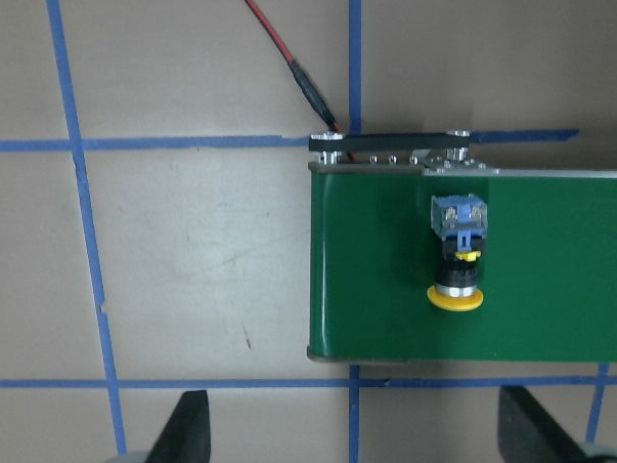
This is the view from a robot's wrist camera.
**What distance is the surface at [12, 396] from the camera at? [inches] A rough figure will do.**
19 in

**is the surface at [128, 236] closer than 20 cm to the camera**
Nope

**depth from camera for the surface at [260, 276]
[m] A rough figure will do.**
0.44 m

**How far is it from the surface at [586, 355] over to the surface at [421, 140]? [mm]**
214 mm

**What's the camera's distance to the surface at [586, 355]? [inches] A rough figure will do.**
15 in

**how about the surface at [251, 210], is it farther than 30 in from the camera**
Nope

